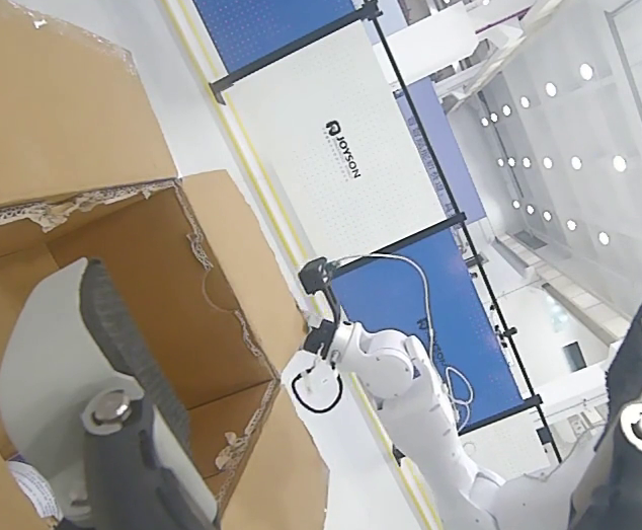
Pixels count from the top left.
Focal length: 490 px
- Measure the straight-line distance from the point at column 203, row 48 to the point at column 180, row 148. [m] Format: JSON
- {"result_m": 1.09}
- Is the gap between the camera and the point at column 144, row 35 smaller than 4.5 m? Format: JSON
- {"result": true}
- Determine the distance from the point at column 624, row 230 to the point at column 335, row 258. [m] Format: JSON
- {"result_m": 5.10}
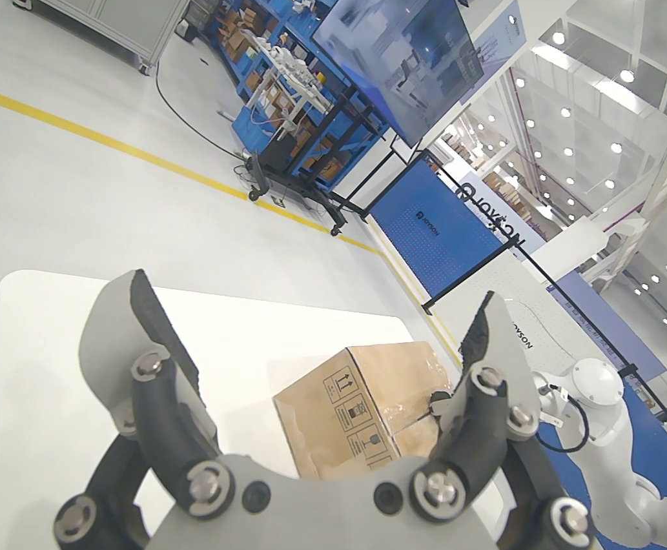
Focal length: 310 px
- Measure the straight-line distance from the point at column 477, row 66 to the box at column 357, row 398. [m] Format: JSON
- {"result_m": 3.10}
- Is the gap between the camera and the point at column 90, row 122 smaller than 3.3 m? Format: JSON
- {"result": true}
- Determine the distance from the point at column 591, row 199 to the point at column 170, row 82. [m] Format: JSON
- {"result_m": 7.11}
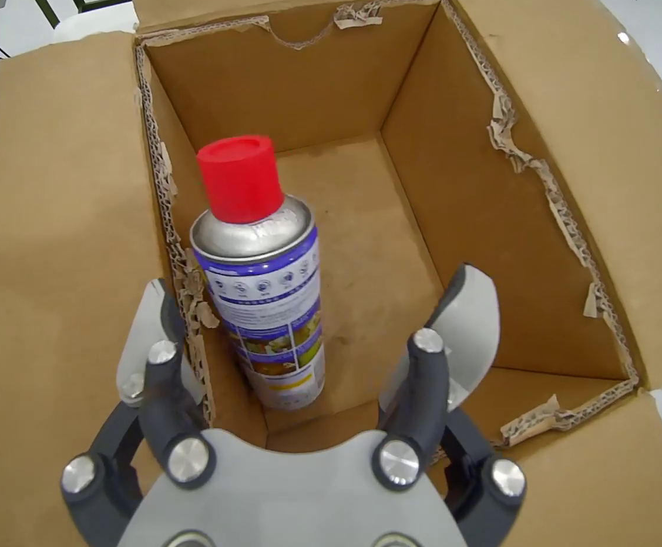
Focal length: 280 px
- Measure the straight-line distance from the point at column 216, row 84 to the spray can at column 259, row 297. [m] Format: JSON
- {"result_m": 0.19}
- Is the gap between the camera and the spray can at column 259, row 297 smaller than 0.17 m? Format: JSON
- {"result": true}
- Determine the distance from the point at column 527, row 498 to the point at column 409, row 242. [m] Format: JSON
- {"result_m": 0.24}
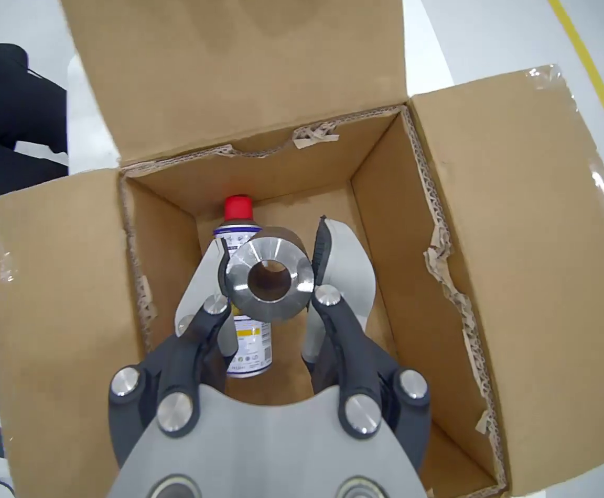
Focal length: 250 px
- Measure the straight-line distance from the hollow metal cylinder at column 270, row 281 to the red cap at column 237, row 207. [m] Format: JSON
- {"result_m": 0.20}
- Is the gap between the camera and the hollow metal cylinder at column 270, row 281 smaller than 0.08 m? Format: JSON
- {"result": false}
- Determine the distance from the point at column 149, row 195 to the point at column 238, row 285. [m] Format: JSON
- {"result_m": 0.17}
